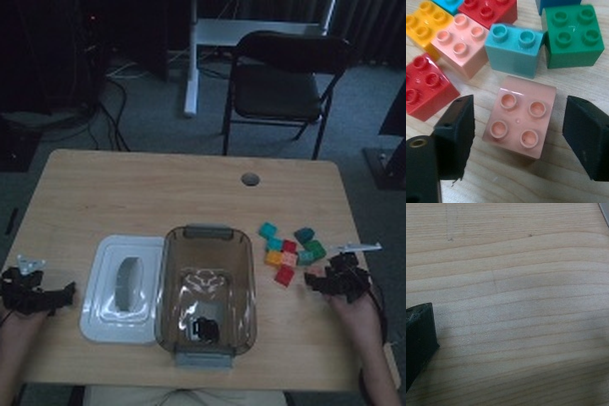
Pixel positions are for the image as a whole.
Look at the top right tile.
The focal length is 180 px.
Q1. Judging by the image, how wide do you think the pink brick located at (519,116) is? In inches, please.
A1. 1.1

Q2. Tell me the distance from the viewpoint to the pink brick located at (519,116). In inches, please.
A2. 3.6

